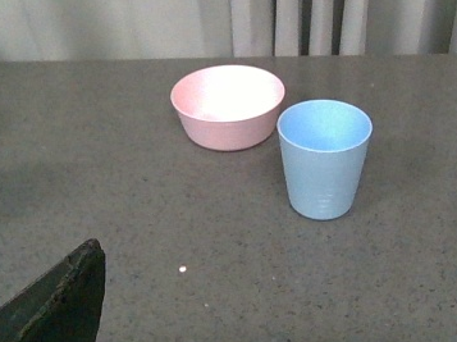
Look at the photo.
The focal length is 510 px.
teleop here, will the cup near column 324, row 133 fit between the pads at 13 cm open?
yes
The cup near column 324, row 133, length end to end in cm? Tell me briefly.
Around 10.3 cm, longest side.
Need depth of the pink bowl from the camera. Report lengths in cm. Tell me briefly.
Roughly 59.7 cm from the viewpoint.
How far is the pink bowl near column 227, row 105 to the cup near column 324, row 133 in cm? Answer in a sentence.
They're about 17.6 cm apart.
